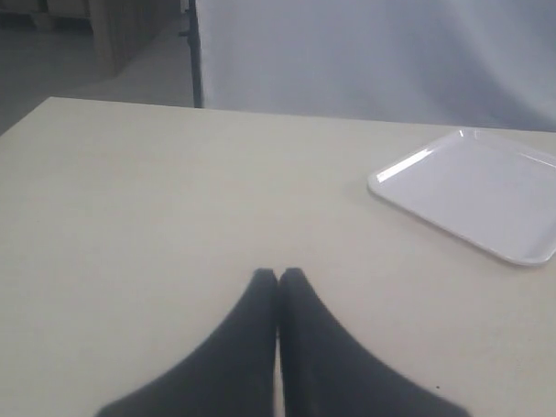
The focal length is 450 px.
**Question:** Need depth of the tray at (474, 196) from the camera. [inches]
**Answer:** Depth: 19.7 in.

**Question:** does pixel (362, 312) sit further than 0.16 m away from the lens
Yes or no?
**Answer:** Yes

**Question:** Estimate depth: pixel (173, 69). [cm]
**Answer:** Approximately 249.0 cm.

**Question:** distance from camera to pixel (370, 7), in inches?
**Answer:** About 32.3 in from the camera.

